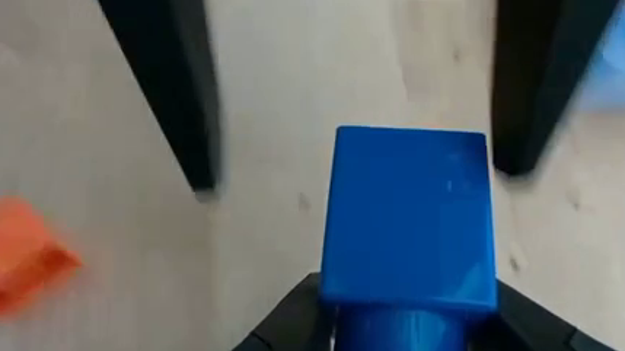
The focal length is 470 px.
Estimate how far from the lens the blue block at (410, 258) is. [m]
Answer: 0.081 metres.
How wide is the blue block at (410, 258) from the gripper's point of view? [m]
Answer: 0.029 metres.
